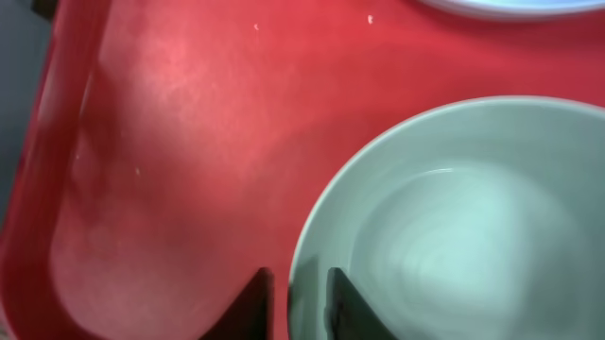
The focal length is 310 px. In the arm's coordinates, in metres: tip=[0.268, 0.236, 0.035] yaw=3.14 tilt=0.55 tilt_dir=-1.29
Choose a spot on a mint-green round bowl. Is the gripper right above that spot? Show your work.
Mint-green round bowl: pixel (457, 220)
Going straight down, the gripper lands at: (315, 256)
Error right in the image ~ 0.056 m
Error up in the image ~ 0.017 m
Image right, in the arm's axes = (cos(yaw), sin(yaw)) = (cos(3.14), sin(3.14)) = (-1.000, 0.002)
Image up, in the arm's axes = (-sin(yaw), cos(yaw)) = (-0.002, -1.000)
Move = error right * image right + error up * image up = 0.056 * (-1.000, 0.002) + 0.017 * (-0.002, -1.000) = (-0.056, -0.017) m
Goal = tip + move = (0.268, 0.236) + (-0.056, -0.017) = (0.212, 0.219) m
Length of the move = sqrt((-0.056)**2 + (-0.017)**2) = 0.059 m
Lined up (within 0.02 m)? 0.059 >= 0.02, so no
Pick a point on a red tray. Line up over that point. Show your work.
Red tray: pixel (183, 157)
Going straight down, the gripper lands at: (315, 256)
Error right in the image ~ -0.066 m
Error up in the image ~ 0.045 m
Image right, in the arm's axes = (cos(yaw), sin(yaw)) = (cos(3.14), sin(3.14)) = (-1.000, 0.002)
Image up, in the arm's axes = (-sin(yaw), cos(yaw)) = (-0.002, -1.000)
Move = error right * image right + error up * image up = -0.066 * (-1.000, 0.002) + 0.045 * (-0.002, -1.000) = (0.066, -0.045) m
Goal = tip + move = (0.268, 0.236) + (0.066, -0.045) = (0.334, 0.191) m
Length of the move = sqrt(0.066**2 + (-0.045)**2) = 0.080 m
Already lined up (within 0.02 m)? 0.080 >= 0.02, so no
